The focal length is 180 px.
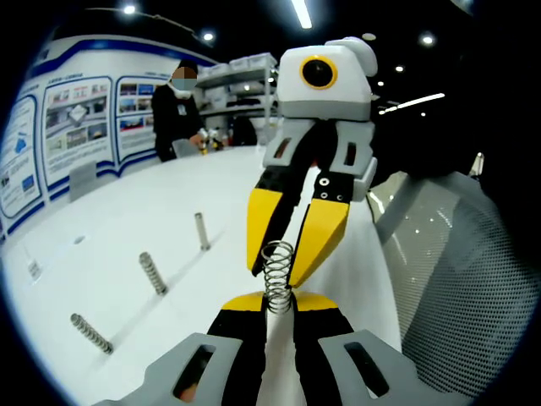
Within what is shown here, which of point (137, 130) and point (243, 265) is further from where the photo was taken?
point (137, 130)

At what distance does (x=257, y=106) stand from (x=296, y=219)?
83.12 inches

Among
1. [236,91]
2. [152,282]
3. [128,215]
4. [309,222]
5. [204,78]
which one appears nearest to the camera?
[309,222]

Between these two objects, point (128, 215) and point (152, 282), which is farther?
point (128, 215)

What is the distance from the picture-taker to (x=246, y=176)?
63.0cm

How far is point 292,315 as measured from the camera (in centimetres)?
15.7

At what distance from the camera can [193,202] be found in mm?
418

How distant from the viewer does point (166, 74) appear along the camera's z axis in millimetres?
1708

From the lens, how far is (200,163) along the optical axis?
0.908 metres

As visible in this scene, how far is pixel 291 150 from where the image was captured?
12.2 centimetres

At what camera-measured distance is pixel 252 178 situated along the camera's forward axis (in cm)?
61.2

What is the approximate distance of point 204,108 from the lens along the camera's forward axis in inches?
89.71

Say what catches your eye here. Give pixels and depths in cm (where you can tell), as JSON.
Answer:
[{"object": "spring", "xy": [277, 262]}, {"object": "mesh chair", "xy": [456, 279]}, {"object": "standing person", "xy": [177, 110], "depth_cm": 104.9}]

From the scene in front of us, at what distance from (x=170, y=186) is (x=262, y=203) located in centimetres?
57.3

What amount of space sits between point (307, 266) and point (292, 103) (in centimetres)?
12.1

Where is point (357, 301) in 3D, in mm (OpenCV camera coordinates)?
(93, 105, 165)

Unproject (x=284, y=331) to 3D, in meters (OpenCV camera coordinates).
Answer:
(0.009, 0.116, 0.141)

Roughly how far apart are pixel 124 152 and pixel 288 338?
2.395 meters
